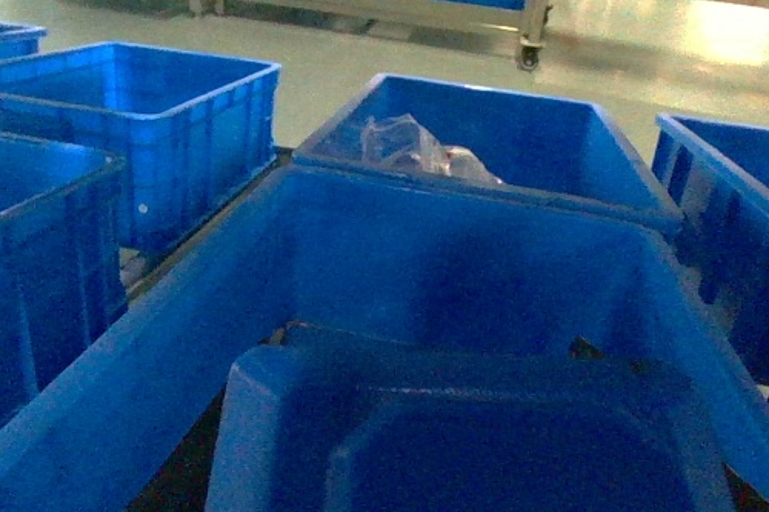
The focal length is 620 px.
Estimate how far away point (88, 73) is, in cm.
98.2
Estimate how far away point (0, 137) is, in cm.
54.0
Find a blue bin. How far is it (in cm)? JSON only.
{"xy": [559, 151], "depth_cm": 95.4}
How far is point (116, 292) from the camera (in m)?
0.550
